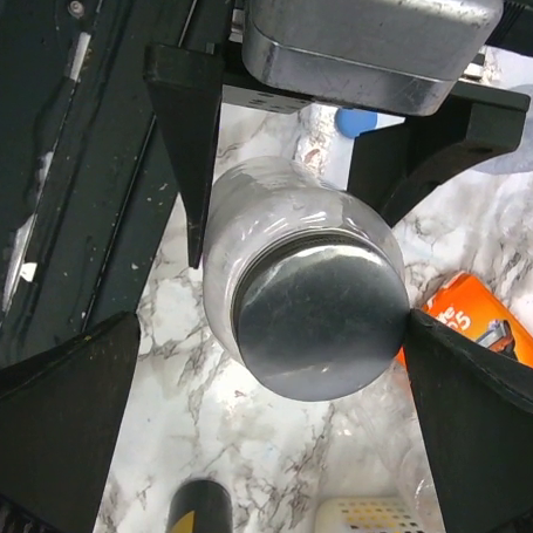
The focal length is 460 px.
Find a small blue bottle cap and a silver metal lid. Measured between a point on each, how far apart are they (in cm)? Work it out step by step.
Small blue bottle cap: at (352, 122), depth: about 37.6 cm
Silver metal lid: at (321, 303), depth: about 13.2 cm
Gap in the image plane: about 13.3 cm
Depth gap = 37.6 - 13.2 = 24.4 cm
Distance = sqrt(gap in the image plane^2 + depth gap^2) = sqrt(13.3^2 + 24.4^2) = 27.8 cm
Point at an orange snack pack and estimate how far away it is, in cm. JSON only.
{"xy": [464, 305], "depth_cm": 40.5}
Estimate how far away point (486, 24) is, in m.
0.07
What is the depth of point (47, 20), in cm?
33.8
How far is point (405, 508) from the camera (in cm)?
42.3
